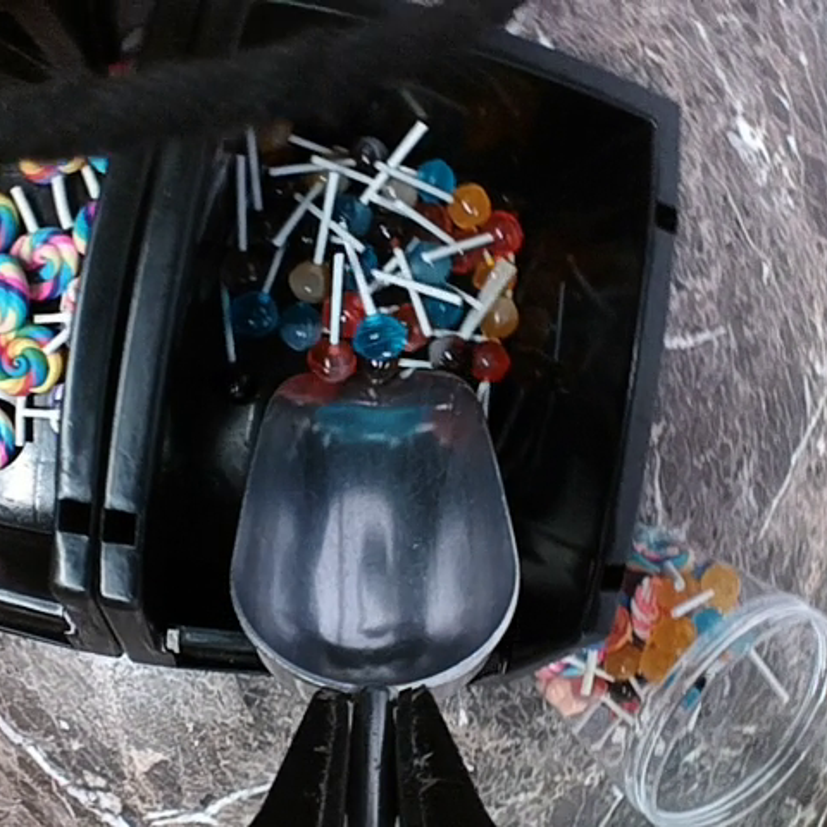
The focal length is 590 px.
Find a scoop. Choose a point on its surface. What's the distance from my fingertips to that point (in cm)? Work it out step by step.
Where the fingertips would meet: at (370, 713), depth ≈ 9.4 cm
Scoop: at (374, 567), depth ≈ 13.1 cm
Forward = object depth − fingertip depth = 13.1 − 9.4 = 3.7 cm
Right of the fingertips ≈ 0.1 cm
Down from the fingertips ≈ -1.7 cm
Total distance = √(forward² + right² + down²) = √(3.7² + 0.1² + (-1.7)²) = 4.1 cm
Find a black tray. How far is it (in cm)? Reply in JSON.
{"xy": [581, 145], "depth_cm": 14.6}
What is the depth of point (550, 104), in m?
0.129
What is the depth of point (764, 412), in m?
0.234
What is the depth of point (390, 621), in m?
0.119
